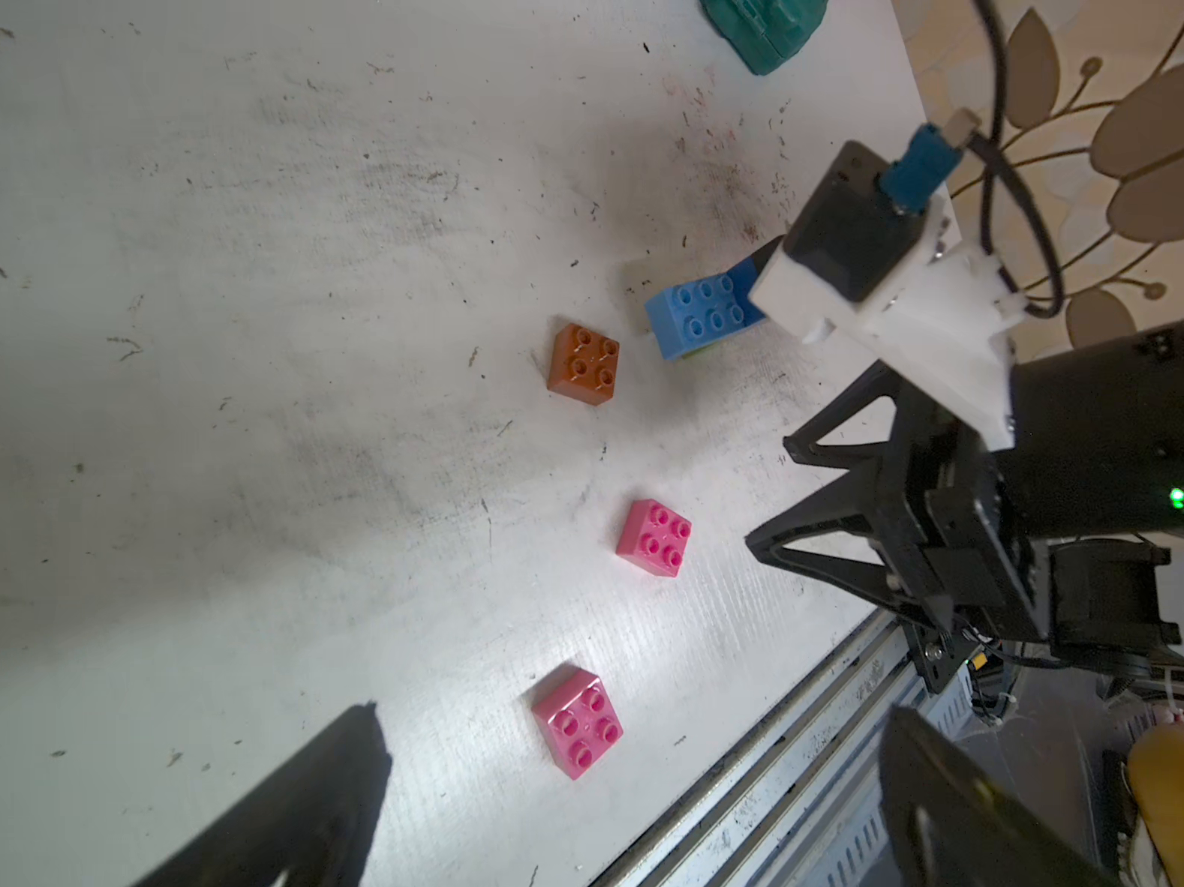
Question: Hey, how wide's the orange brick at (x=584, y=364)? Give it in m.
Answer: 0.036m

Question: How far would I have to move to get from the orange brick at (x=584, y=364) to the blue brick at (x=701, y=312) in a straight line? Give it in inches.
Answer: 2.6in

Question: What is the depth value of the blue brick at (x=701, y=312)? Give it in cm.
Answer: 26.4cm

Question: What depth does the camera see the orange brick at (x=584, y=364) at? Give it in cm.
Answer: 26.4cm

